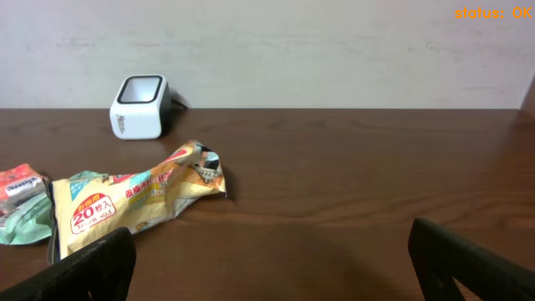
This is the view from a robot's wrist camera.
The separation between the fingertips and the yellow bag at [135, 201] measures 22.7 centimetres.
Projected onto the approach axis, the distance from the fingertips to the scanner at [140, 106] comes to 38.0 centimetres.
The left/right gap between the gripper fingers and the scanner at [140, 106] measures 21.6 centimetres left.
